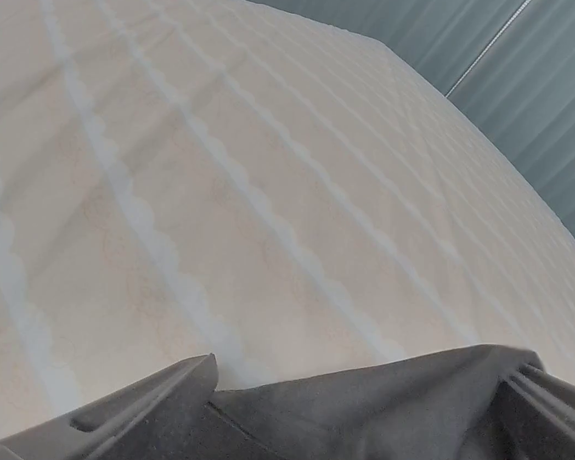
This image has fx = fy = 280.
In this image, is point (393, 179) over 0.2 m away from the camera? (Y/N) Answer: Y
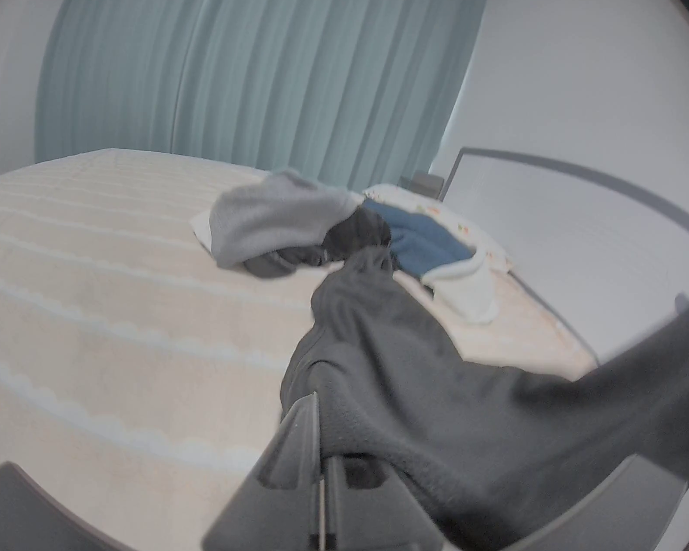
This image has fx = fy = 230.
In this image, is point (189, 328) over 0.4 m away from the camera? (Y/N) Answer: N
